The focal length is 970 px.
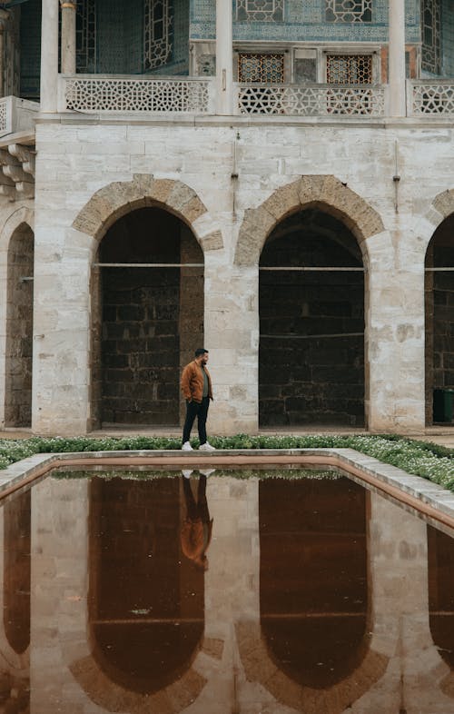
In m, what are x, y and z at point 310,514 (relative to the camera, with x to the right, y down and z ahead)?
(0.68, 1.28, 7.85)

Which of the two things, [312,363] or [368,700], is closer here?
[368,700]

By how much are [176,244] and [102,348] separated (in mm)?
2856

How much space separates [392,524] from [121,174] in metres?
11.1

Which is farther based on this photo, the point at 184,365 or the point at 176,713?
the point at 184,365

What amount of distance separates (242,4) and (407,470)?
1185cm

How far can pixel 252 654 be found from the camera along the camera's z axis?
13.6 ft

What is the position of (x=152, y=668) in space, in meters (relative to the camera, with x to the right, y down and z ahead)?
(-0.30, 1.27, 3.95)

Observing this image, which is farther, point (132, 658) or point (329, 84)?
point (329, 84)

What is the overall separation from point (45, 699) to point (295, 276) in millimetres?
18201

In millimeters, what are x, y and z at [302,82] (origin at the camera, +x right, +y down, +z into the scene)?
(1486, -5383, 18922)

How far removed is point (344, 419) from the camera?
2120 cm

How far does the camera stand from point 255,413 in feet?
55.5

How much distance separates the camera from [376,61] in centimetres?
1889

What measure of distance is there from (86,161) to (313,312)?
22.0 feet

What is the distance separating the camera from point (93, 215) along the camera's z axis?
17000mm

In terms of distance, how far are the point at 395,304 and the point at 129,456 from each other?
6436 mm

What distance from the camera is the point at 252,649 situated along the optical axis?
4219mm

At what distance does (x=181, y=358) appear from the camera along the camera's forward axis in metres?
20.2

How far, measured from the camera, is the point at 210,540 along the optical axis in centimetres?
685

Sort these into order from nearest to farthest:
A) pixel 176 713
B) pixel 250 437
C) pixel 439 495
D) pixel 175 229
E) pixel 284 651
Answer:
pixel 176 713, pixel 284 651, pixel 439 495, pixel 250 437, pixel 175 229

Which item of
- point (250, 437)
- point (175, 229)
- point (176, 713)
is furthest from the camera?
point (175, 229)

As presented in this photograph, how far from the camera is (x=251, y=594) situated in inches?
206
